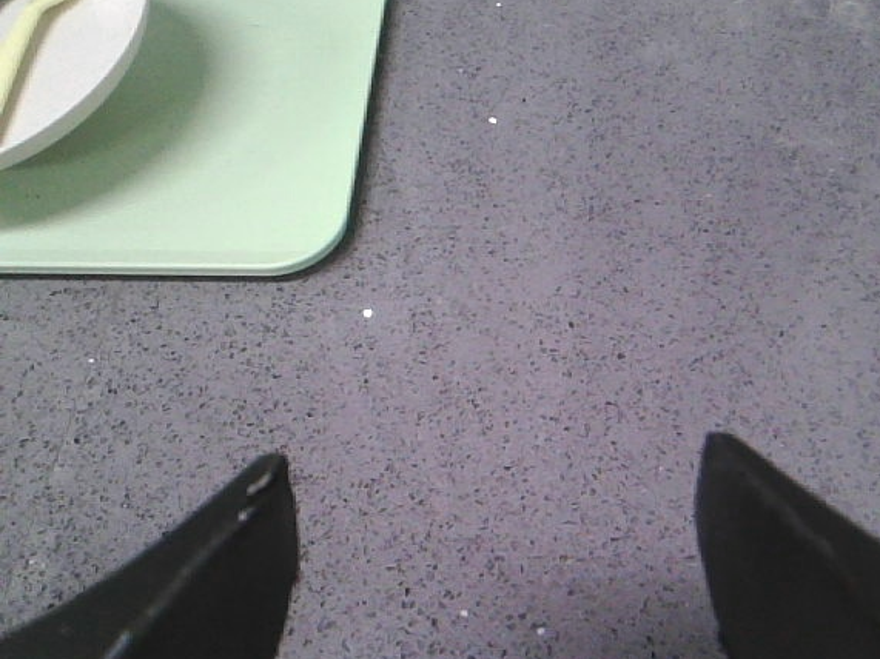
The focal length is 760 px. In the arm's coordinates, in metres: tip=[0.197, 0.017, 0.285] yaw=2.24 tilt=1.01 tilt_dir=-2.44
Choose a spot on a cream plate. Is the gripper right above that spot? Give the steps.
Cream plate: pixel (87, 40)
Spot straight below the gripper: below the image
Gap right in the image: about -0.217 m
Gap up in the image: about 0.301 m
Image right, in the arm's axes = (cos(yaw), sin(yaw)) = (cos(2.24), sin(2.24)) = (-0.620, 0.784)
Image up, in the arm's axes = (-sin(yaw), cos(yaw)) = (-0.784, -0.620)
Move = gap right * image right + gap up * image up = -0.217 * (-0.620, 0.784) + 0.301 * (-0.784, -0.620) = (-0.101, -0.357) m
New position = tip + move = (0.197, 0.017) + (-0.101, -0.357) = (0.096, -0.340) m
Length of the move = sqrt((-0.101)^2 + (-0.357)^2) = 0.371 m
Lined up (within 0.02 m)? 0.371 >= 0.02, so no
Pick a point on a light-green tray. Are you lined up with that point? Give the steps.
Light-green tray: pixel (213, 168)
Spot straight below the gripper: below the image
Gap right in the image: about -0.161 m
Gap up in the image: about 0.255 m
Image right, in the arm's axes = (cos(yaw), sin(yaw)) = (cos(2.24), sin(2.24)) = (-0.620, 0.784)
Image up, in the arm's axes = (-sin(yaw), cos(yaw)) = (-0.784, -0.620)
Move = gap right * image right + gap up * image up = -0.161 * (-0.620, 0.784) + 0.255 * (-0.784, -0.620) = (-0.100, -0.284) m
New position = tip + move = (0.197, 0.017) + (-0.100, -0.284) = (0.097, -0.267) m
Length of the move = sqrt((-0.100)^2 + (-0.284)^2) = 0.301 m
Lined up (within 0.02 m)? 0.301 >= 0.02, so no
